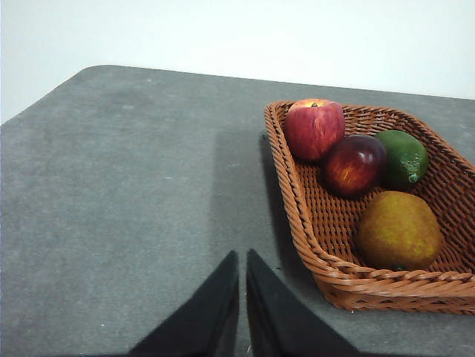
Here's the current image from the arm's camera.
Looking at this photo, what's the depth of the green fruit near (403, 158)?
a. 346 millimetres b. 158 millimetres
a. 346 millimetres
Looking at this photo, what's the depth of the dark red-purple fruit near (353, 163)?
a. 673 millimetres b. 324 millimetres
b. 324 millimetres
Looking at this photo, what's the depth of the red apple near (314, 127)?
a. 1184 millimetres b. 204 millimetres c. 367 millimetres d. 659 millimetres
c. 367 millimetres
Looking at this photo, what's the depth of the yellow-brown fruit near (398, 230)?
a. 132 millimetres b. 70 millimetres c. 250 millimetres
c. 250 millimetres
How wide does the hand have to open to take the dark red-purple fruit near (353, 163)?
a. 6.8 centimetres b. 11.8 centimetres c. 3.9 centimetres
a. 6.8 centimetres
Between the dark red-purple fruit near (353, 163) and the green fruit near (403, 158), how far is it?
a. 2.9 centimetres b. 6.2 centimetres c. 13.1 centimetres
b. 6.2 centimetres
